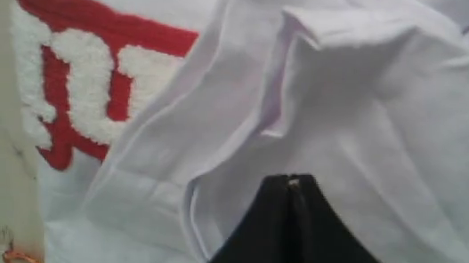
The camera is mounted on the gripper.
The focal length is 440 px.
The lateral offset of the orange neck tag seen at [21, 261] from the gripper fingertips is 17.7 cm to the left.
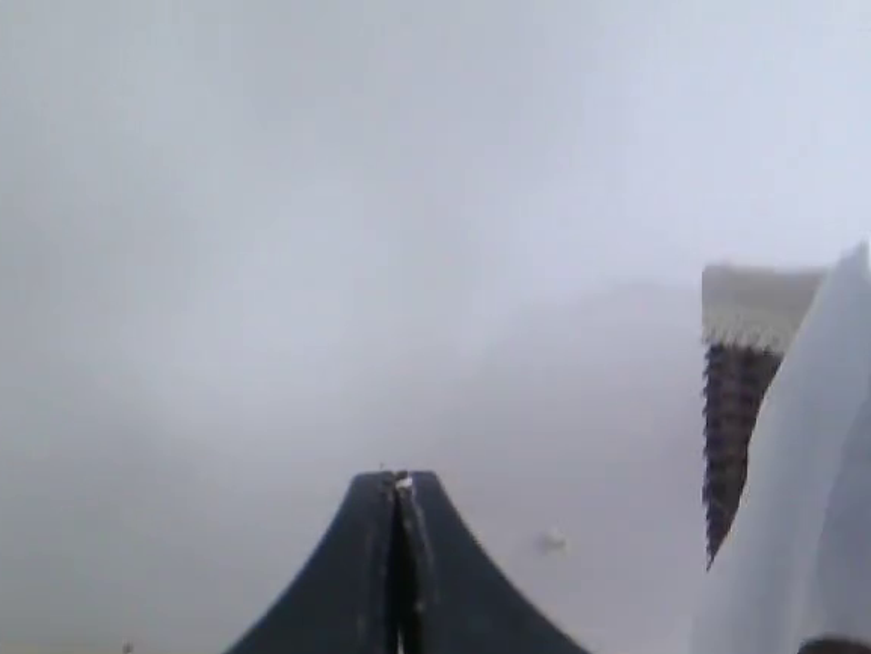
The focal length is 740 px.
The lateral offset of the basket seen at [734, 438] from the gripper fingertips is 22.0 cm to the right.
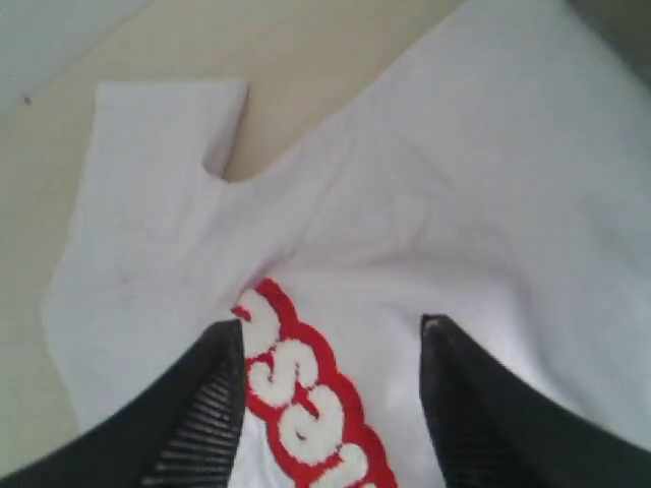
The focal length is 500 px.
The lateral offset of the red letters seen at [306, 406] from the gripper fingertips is 1.1 cm to the left.
